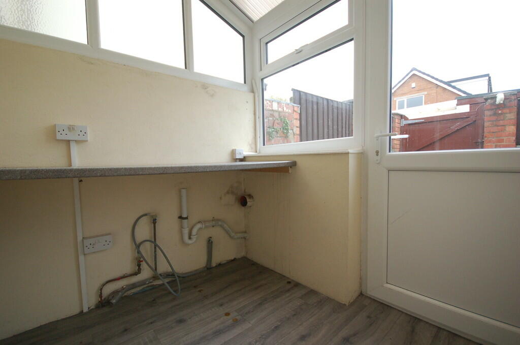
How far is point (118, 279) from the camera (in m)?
1.456
